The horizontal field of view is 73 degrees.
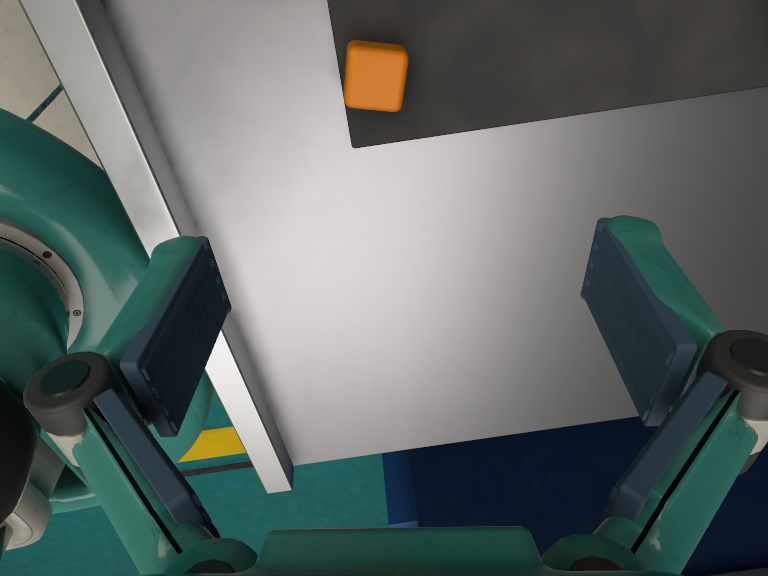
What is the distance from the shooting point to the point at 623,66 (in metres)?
0.277

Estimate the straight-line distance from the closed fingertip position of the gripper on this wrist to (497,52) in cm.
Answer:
18.3

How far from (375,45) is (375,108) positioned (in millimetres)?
29

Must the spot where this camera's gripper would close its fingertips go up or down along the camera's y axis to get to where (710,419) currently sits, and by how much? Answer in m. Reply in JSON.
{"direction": "down", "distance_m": 0.027}

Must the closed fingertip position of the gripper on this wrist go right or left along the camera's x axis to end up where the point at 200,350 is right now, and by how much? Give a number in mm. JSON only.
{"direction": "left", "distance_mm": 49}

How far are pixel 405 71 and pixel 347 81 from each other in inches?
1.14

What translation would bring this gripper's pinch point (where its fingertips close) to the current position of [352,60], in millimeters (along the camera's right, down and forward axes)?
(-20, -103, 111)

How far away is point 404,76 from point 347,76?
1.11 inches

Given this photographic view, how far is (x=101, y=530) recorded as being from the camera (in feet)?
7.494

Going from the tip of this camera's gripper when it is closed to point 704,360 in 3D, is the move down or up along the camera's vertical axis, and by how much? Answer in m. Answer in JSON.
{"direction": "down", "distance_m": 0.019}

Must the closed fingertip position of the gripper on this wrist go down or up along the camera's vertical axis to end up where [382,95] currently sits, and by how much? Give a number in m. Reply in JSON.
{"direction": "up", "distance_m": 0.090}

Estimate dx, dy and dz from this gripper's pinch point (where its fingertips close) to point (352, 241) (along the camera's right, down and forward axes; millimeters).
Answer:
(-25, -24, 203)

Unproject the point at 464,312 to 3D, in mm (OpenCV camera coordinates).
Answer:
(61, 18, 388)

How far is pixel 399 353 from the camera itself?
1.343 ft

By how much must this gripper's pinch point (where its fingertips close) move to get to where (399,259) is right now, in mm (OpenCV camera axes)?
(6, -13, 216)

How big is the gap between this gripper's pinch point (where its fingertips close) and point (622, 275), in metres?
0.053

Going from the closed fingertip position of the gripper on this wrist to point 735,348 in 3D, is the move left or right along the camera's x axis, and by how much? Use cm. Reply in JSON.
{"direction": "right", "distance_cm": 5.6}

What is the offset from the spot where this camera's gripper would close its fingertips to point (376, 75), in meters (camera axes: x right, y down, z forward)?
(-0.008, -0.098, 0.116)

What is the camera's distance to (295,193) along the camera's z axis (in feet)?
1.032

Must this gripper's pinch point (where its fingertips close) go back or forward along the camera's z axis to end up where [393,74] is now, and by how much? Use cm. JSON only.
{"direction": "forward", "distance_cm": 11.6}
